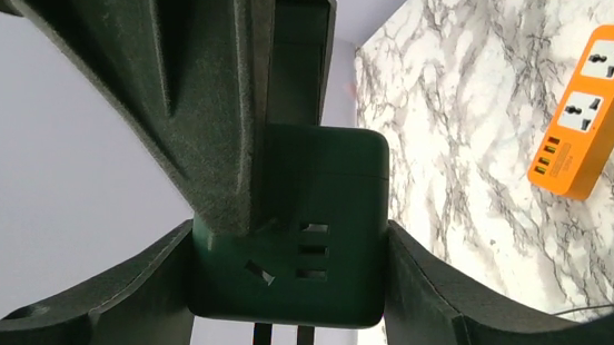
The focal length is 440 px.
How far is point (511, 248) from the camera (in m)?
0.476
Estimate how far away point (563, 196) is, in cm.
40.8
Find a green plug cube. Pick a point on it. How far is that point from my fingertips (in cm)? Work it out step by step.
Where the fingertips would meet: at (289, 231), depth ≈ 14.9 cm
Green plug cube: at (328, 165), depth ≈ 12.3 cm
Forward = object depth - fingertip depth = 12.3 - 14.9 = -2.6 cm
Right of the fingertips ≈ 1.2 cm
Down from the fingertips ≈ -2.2 cm
Straight-line distance = √(forward² + right² + down²) = √((-2.6)² + 1.2² + (-2.2)²) = 3.6 cm
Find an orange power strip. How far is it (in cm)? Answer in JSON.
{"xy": [590, 109], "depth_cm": 39.3}
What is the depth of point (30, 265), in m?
0.541
